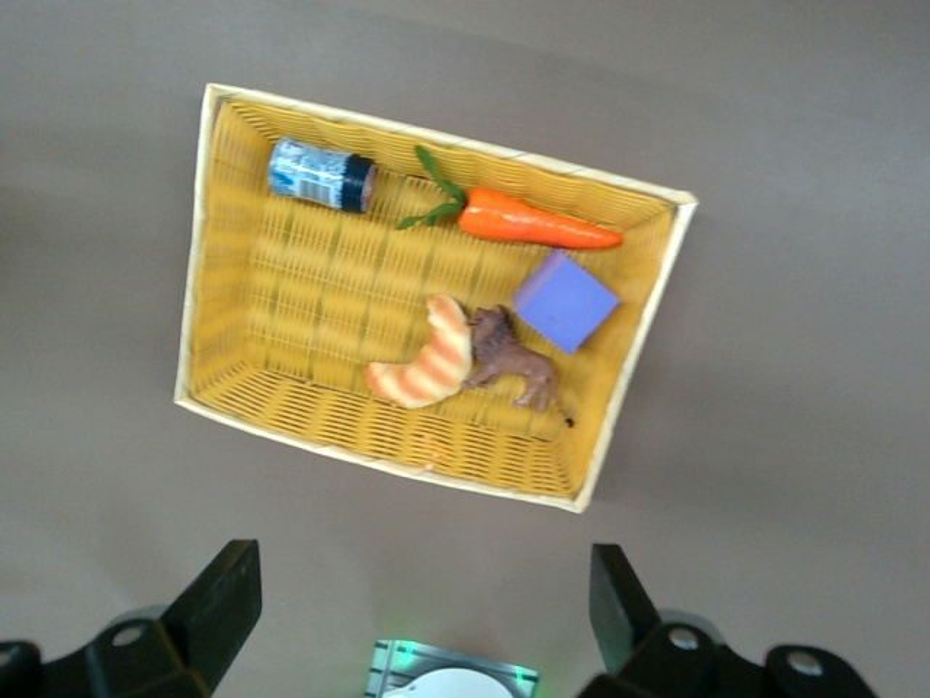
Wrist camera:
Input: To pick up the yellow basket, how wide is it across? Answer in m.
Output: About 0.383 m, judging by the image.
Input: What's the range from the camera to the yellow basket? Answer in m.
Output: 0.534 m.
